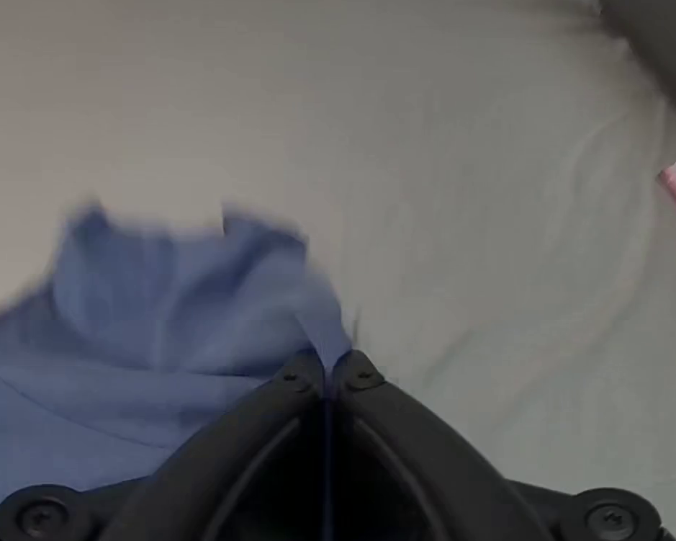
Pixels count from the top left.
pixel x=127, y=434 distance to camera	203 millimeters
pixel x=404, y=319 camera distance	284 millimeters
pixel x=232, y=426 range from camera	81 millimeters
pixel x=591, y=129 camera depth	455 millimeters
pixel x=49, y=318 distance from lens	222 millimeters
